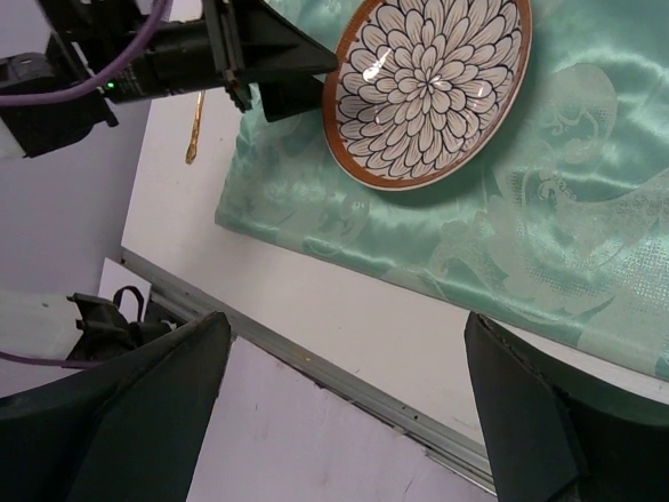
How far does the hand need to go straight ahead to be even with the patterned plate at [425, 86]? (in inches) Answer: About 11.8in
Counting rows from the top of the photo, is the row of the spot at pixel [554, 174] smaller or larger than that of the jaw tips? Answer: Smaller
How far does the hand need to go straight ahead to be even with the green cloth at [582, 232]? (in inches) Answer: About 5.4in
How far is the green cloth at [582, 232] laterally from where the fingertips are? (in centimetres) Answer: 15.7cm to the right
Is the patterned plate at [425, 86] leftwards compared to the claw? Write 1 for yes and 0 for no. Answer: 0
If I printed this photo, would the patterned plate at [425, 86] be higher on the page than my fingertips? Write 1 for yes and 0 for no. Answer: 1
